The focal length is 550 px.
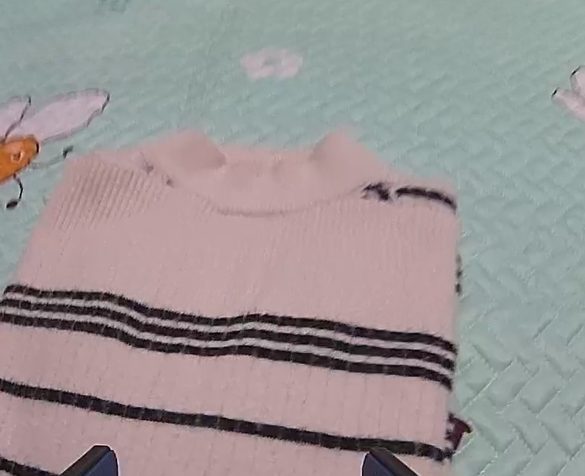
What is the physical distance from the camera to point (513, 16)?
0.505 m

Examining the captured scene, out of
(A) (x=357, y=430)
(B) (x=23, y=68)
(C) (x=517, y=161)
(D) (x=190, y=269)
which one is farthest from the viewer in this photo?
(B) (x=23, y=68)

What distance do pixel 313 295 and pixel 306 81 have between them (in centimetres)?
23.1

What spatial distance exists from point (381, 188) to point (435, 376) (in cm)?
13.0

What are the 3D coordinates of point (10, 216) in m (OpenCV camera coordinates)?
(-0.194, -0.021, 0.347)

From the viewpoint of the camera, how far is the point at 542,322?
288 mm

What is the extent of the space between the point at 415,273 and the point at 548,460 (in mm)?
117

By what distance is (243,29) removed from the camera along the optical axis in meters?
0.479

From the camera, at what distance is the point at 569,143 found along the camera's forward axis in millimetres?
384

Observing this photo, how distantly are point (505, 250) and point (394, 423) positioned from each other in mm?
160

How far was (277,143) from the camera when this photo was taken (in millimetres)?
380

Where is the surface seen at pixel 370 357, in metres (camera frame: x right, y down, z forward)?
(0.033, 0.049, 0.226)

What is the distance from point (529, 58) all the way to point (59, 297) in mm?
436

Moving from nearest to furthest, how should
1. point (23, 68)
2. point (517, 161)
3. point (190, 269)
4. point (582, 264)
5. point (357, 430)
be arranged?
point (357, 430)
point (190, 269)
point (582, 264)
point (517, 161)
point (23, 68)

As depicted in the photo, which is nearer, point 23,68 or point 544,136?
point 544,136

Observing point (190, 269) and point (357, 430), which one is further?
point (190, 269)

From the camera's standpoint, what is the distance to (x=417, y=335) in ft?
0.762

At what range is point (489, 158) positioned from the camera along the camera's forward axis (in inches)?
14.56

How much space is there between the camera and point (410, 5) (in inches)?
20.01

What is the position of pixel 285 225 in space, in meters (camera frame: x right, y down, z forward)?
(-0.004, -0.007, 0.295)

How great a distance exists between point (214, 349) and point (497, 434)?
14.6cm

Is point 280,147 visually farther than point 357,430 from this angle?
Yes

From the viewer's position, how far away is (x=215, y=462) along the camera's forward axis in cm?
19.0
